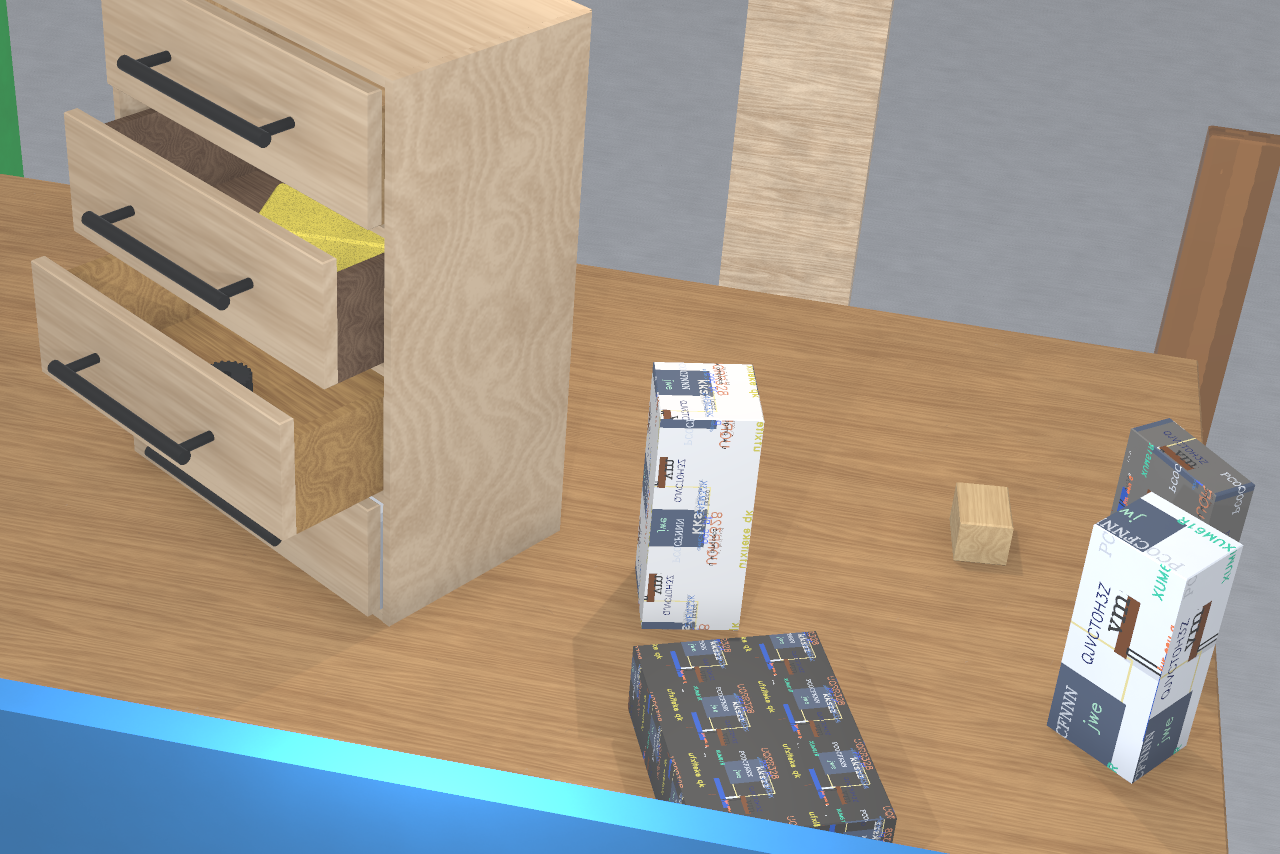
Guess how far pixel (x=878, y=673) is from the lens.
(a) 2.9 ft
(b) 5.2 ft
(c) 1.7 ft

(b) 5.2 ft

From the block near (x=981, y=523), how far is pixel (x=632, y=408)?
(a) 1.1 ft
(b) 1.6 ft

(a) 1.1 ft

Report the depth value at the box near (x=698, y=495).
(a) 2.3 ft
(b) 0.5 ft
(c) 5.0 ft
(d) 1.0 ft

(c) 5.0 ft

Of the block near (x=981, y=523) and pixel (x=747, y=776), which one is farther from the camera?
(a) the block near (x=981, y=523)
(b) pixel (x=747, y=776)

(a) the block near (x=981, y=523)

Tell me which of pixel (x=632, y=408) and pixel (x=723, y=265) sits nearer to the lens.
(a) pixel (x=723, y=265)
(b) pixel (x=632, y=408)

(b) pixel (x=632, y=408)

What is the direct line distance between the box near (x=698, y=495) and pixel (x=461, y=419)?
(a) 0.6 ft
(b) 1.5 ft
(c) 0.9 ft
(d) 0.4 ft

(a) 0.6 ft

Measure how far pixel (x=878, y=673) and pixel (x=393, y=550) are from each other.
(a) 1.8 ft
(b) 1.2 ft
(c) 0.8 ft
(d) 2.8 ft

(b) 1.2 ft

